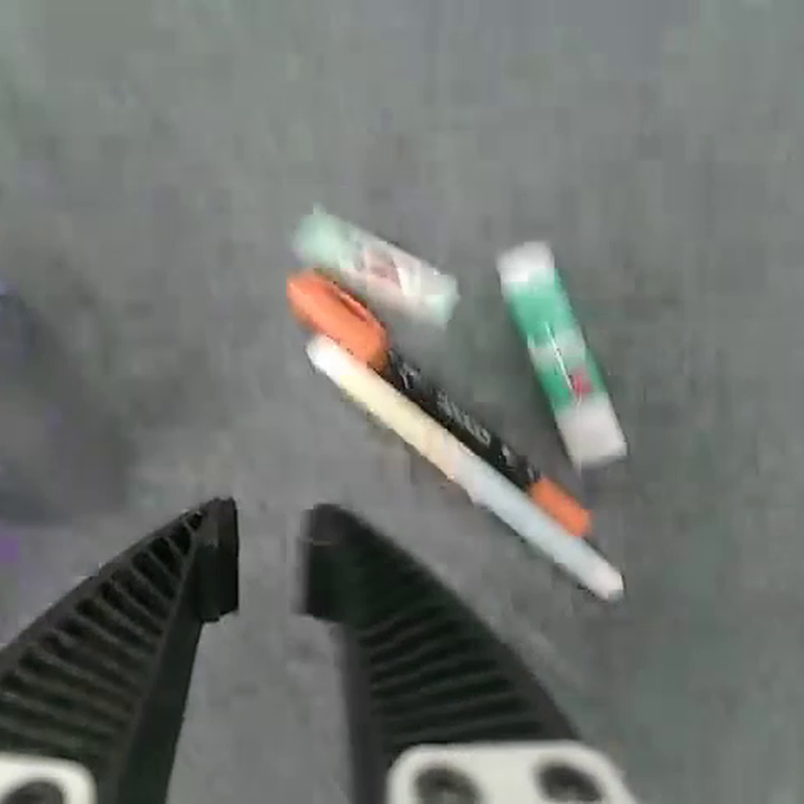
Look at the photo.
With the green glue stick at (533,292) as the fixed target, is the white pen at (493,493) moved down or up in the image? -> Up.
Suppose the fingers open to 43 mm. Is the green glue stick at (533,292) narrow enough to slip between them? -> Yes.
